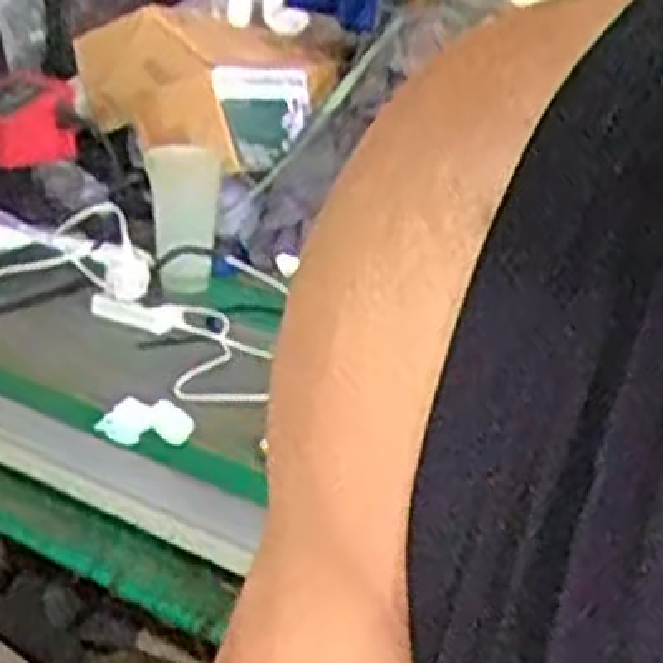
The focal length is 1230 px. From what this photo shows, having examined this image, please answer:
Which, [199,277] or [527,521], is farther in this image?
[199,277]

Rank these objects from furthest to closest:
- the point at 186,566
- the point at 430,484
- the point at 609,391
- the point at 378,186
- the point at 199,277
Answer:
the point at 199,277 → the point at 186,566 → the point at 378,186 → the point at 430,484 → the point at 609,391

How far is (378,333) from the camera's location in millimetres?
241

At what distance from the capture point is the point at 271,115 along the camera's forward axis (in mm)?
1729

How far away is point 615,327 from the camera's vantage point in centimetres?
20.4

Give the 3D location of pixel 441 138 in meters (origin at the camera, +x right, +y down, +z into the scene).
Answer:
(0.022, -0.038, 0.243)

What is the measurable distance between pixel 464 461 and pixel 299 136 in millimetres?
1576

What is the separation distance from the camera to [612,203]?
0.21 metres

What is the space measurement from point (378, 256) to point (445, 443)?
4.4 centimetres

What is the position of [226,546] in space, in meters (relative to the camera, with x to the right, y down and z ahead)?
(-0.089, 0.184, 1.061)

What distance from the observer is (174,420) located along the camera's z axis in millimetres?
1166

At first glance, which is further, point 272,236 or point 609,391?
point 272,236

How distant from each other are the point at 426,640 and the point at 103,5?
1.89 meters

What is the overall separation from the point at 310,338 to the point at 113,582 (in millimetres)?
886

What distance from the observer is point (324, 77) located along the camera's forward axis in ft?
6.04

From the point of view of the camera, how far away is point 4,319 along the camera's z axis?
1.42 meters

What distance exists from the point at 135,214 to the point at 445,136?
147.8 cm

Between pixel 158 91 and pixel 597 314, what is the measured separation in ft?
5.52

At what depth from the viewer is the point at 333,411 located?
0.26m

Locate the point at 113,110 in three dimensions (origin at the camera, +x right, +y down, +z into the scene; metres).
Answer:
(-0.304, -0.310, 1.768)

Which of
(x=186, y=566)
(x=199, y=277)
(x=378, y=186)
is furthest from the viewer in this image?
(x=199, y=277)

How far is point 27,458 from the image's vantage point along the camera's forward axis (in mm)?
1130

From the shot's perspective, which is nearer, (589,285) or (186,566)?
(589,285)
